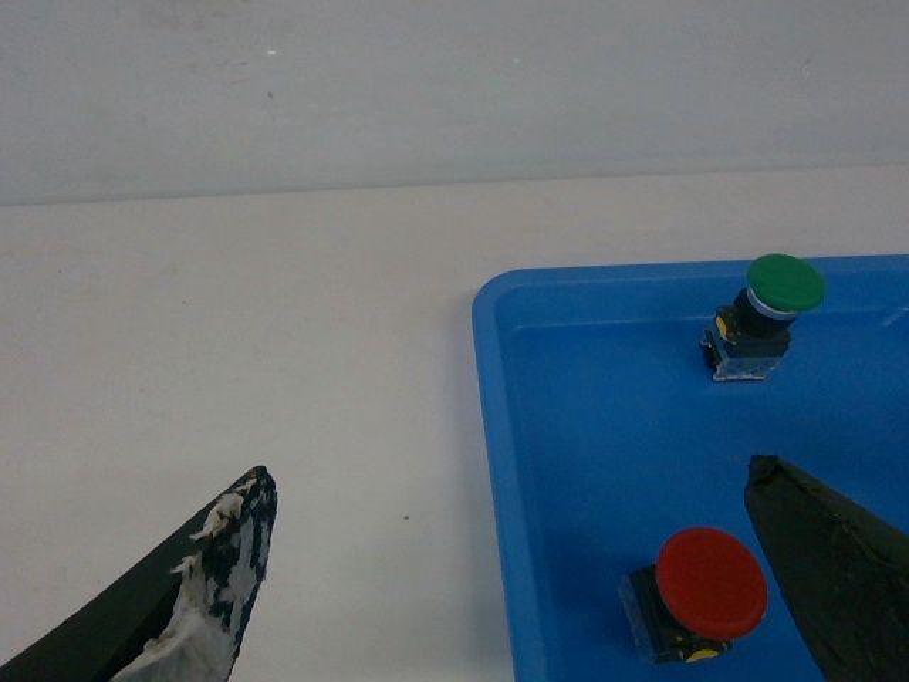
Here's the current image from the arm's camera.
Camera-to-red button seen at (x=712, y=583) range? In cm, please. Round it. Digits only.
20
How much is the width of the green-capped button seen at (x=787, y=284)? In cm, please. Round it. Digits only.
4
